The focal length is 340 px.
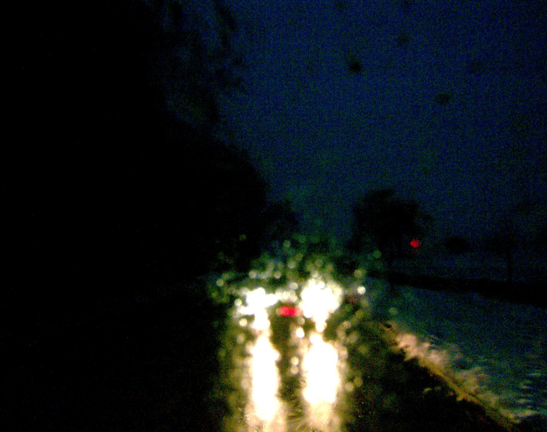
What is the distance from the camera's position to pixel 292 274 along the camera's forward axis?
7.78 meters

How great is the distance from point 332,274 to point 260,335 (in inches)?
873

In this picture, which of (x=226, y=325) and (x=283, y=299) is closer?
(x=283, y=299)

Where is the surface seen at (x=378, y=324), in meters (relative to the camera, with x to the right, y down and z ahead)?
(2.42, 2.50, 7.77)

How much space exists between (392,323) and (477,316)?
1885mm

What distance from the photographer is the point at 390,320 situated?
799 centimetres

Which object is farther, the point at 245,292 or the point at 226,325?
the point at 245,292

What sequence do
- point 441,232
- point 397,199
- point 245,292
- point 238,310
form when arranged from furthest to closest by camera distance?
point 397,199
point 441,232
point 245,292
point 238,310

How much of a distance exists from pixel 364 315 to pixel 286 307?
9.61 ft

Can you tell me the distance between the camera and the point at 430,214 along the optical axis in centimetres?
2680

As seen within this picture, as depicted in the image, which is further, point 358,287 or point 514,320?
point 358,287

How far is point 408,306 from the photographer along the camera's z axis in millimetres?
9429

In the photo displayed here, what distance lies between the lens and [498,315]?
25.4 ft

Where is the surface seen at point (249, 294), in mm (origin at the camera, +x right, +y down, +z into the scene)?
(-1135, 3754, 16004)

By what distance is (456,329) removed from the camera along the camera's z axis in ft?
21.5

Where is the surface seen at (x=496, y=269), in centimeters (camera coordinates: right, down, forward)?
(1480, 358, 2327)

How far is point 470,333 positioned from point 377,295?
6441mm

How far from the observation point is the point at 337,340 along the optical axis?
6.77 meters

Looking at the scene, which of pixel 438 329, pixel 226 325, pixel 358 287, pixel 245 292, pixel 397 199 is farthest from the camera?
pixel 397 199

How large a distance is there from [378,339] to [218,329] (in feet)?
12.7

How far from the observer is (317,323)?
25.1 feet

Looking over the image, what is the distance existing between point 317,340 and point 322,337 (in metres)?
0.27

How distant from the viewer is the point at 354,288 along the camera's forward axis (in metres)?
15.8
